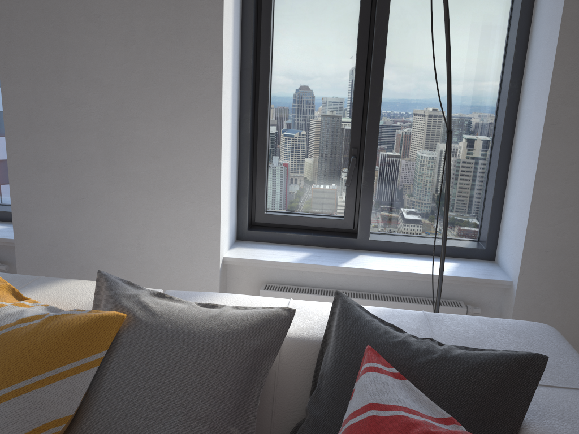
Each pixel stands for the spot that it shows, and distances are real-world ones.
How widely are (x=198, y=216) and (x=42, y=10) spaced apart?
1085 millimetres

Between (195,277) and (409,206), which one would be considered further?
(409,206)

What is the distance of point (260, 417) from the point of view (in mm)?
1315

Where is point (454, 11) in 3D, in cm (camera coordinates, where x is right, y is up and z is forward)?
(78, 96, 235)

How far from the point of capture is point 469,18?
2.35 metres

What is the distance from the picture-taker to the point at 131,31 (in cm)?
209

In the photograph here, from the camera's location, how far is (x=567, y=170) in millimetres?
2010

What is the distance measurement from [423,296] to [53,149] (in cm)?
182

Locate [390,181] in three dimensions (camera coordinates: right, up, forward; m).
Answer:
(0.52, 0.18, 2.57)

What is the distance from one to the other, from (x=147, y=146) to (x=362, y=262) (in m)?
1.11

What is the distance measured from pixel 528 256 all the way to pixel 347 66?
121 centimetres

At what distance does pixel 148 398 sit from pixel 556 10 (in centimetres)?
199

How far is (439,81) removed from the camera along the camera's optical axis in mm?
2430

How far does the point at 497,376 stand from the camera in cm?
103

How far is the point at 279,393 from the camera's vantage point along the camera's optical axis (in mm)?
1318

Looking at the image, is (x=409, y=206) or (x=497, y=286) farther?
(x=409, y=206)

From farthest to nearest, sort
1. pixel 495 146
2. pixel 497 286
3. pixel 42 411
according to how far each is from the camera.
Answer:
pixel 495 146 → pixel 497 286 → pixel 42 411

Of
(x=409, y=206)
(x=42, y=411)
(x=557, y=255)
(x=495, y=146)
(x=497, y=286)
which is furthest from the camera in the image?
(x=409, y=206)

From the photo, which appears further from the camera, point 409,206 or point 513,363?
point 409,206

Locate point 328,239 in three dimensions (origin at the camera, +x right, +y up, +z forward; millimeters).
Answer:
(200, -116, 2549)

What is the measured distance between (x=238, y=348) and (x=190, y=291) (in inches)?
18.1

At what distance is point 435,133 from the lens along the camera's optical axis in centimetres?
249

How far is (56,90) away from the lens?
2186mm
